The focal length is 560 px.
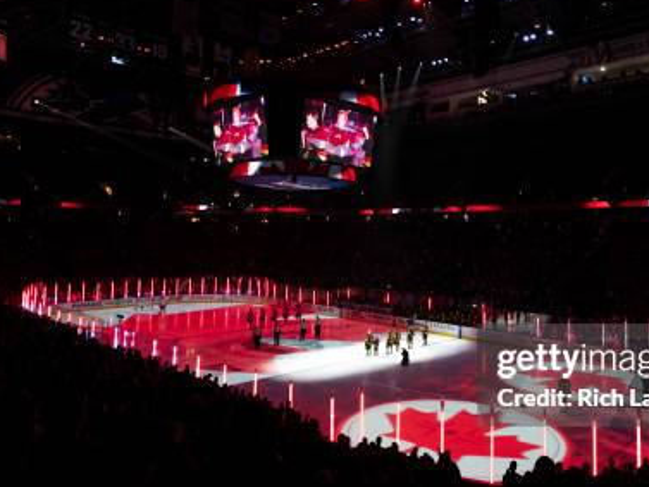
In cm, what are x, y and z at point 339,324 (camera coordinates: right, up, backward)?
(86, -435, -2965)

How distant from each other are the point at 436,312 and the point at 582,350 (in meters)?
8.84

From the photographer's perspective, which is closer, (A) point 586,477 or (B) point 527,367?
(A) point 586,477

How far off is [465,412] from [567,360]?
6.73 m

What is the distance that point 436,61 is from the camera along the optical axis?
35.1m

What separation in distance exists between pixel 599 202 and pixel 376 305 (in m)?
13.1

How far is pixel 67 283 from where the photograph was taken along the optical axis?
115ft

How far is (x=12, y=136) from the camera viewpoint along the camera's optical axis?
3925 cm

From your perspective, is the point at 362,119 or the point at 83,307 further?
the point at 83,307

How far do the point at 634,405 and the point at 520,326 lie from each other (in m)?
9.19

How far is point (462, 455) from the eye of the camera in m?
11.2

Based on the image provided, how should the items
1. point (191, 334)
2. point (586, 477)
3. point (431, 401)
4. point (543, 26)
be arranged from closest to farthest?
point (586, 477) < point (431, 401) < point (191, 334) < point (543, 26)

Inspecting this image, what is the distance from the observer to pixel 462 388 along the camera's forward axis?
16427 mm

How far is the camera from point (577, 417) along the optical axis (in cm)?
1335

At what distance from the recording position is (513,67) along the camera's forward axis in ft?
107

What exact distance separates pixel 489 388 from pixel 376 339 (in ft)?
19.6

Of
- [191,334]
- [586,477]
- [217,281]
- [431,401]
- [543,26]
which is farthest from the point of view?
[217,281]

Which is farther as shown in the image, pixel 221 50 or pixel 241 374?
pixel 221 50

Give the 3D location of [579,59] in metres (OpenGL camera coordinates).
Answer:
(13.86, 10.02, -29.42)

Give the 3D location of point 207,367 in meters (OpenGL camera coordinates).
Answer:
(-3.88, -4.17, -18.92)

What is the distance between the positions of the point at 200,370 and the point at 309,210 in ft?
86.0

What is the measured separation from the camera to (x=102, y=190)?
4324cm

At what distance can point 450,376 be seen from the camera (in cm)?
1794
